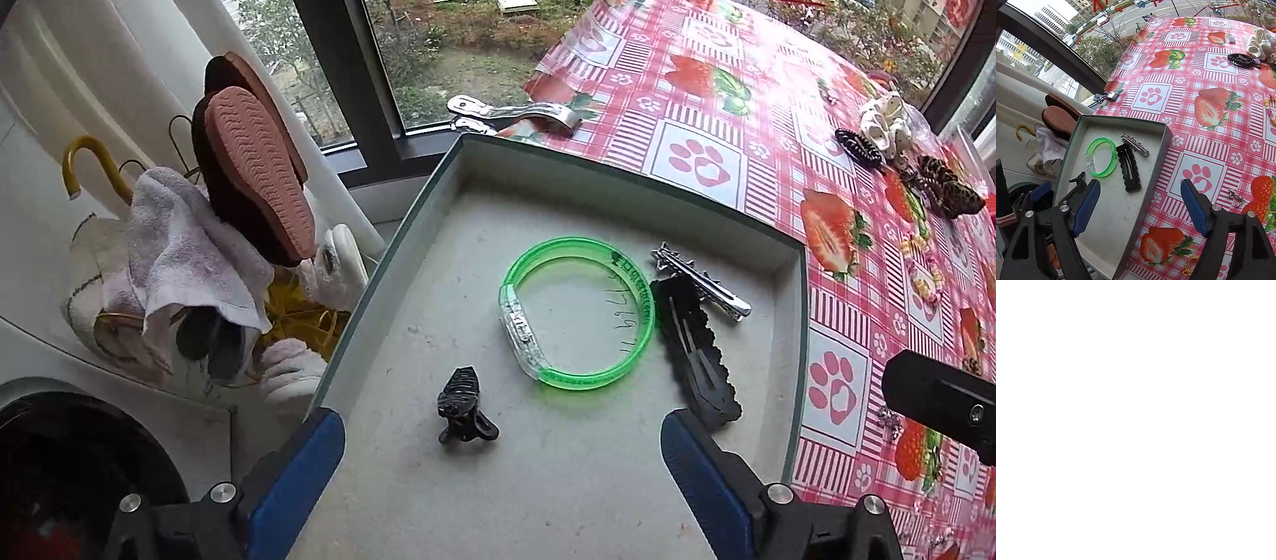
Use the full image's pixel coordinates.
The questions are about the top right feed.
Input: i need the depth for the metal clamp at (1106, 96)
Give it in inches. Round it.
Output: 13
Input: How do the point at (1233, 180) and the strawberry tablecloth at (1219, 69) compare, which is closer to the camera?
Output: point at (1233, 180)
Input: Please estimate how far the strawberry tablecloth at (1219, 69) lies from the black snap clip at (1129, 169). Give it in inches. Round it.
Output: 10
